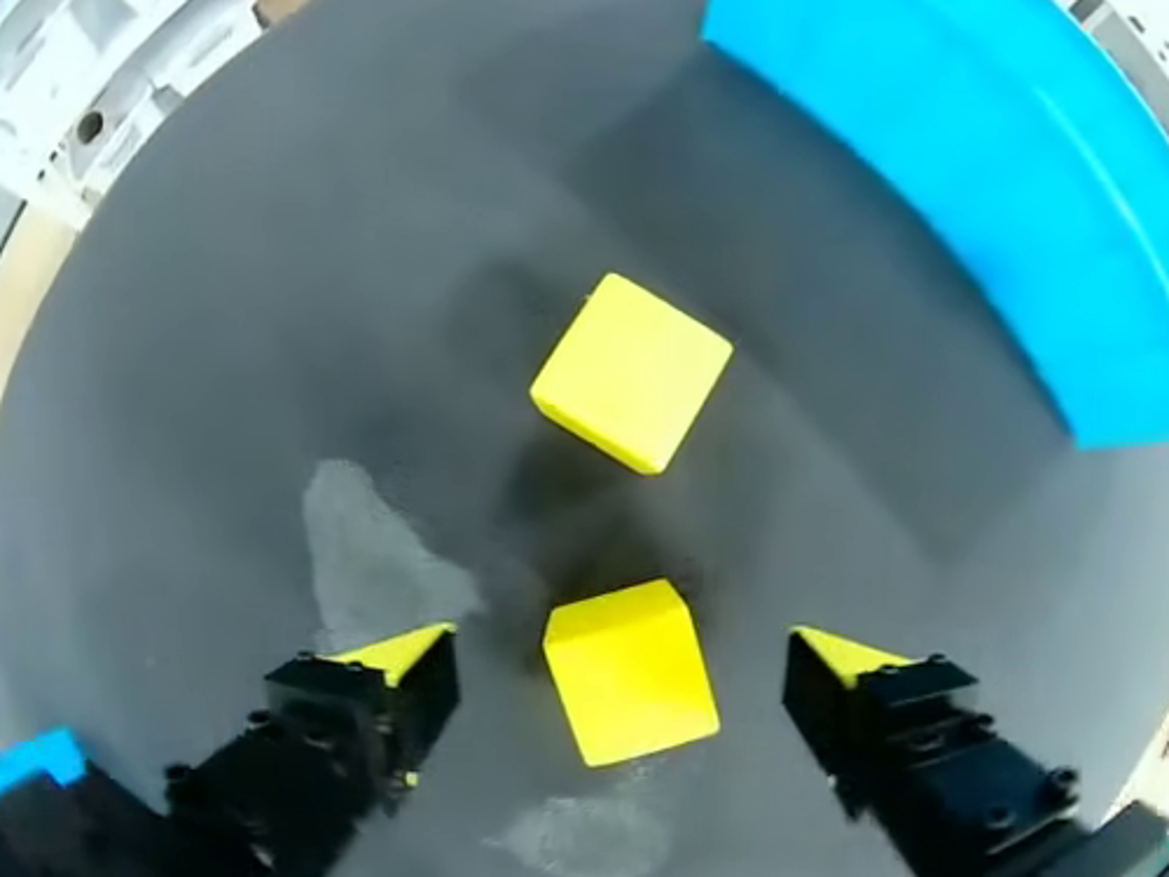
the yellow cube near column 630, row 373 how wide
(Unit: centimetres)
That'd be about 3.0 cm.
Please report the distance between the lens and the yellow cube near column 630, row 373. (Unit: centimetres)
9.5 cm from the camera.
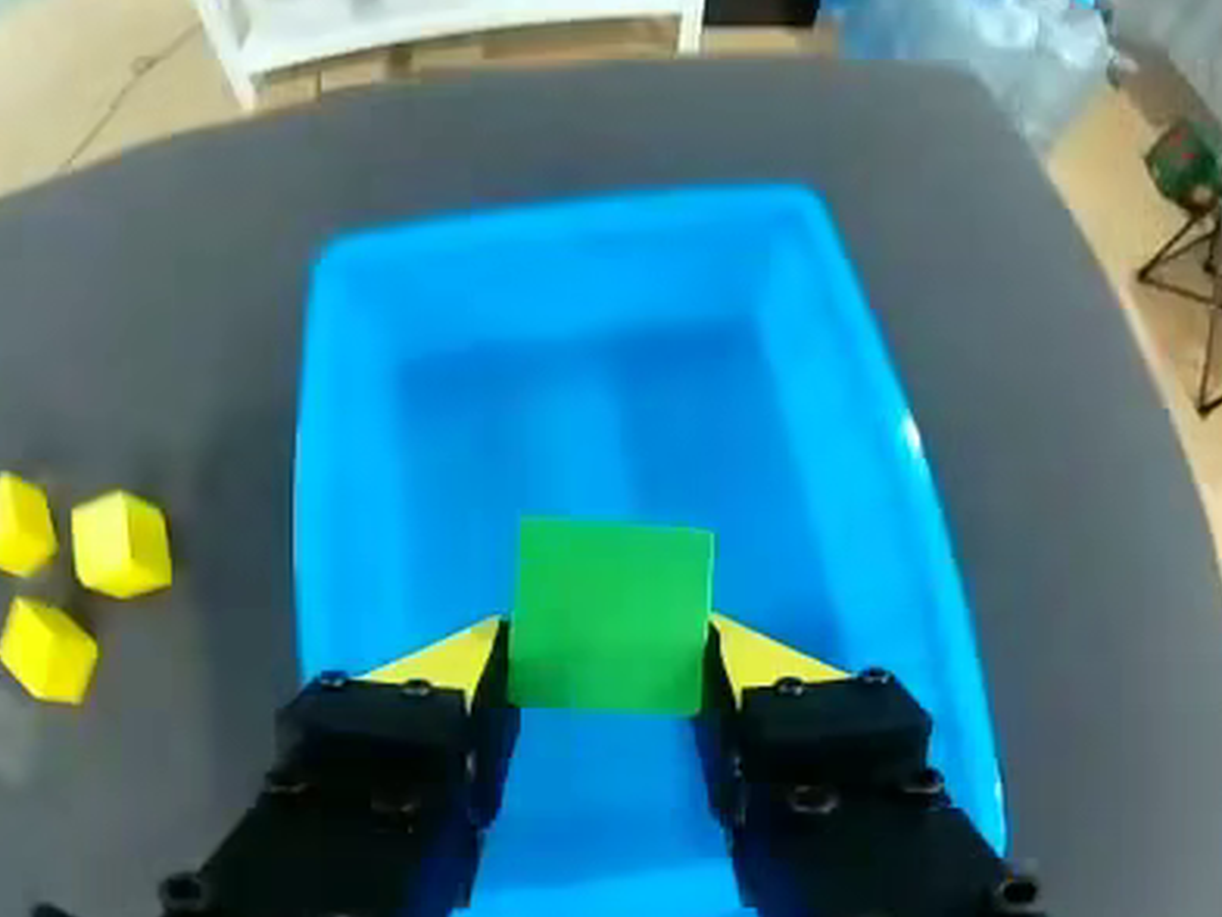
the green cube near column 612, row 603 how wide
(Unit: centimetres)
That'd be about 3.3 cm.
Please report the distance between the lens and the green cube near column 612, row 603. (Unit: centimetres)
10.4 cm from the camera.
